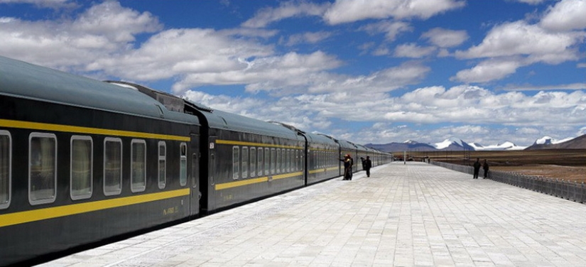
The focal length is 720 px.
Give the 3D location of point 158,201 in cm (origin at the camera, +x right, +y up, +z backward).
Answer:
(-323, -163, -1720)

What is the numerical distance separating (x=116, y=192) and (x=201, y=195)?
20.7 ft

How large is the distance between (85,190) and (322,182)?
35.3m

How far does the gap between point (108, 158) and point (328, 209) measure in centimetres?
1238

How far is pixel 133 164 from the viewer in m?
15.6

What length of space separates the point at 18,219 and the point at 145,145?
17.3 ft

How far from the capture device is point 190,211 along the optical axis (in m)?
19.7

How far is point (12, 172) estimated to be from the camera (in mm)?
10836

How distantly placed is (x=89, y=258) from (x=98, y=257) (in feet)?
0.76

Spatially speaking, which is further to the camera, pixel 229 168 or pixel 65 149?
pixel 229 168

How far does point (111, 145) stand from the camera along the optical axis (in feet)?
47.2

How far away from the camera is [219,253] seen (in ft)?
45.7

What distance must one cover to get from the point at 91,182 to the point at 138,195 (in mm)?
2379

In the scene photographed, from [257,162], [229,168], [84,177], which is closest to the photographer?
[84,177]

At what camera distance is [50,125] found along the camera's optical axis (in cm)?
1201

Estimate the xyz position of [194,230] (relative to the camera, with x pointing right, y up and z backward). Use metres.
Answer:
(-2.40, -2.37, -17.50)

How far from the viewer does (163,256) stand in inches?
523

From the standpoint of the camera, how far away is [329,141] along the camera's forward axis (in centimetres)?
5450

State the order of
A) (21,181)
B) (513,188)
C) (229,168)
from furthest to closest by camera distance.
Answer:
(513,188), (229,168), (21,181)

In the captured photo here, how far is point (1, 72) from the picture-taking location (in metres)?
10.9

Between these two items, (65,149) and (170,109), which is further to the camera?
(170,109)

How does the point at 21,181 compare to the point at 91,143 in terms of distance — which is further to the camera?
the point at 91,143

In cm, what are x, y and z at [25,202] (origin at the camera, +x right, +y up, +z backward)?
(-421, -108, -1127)
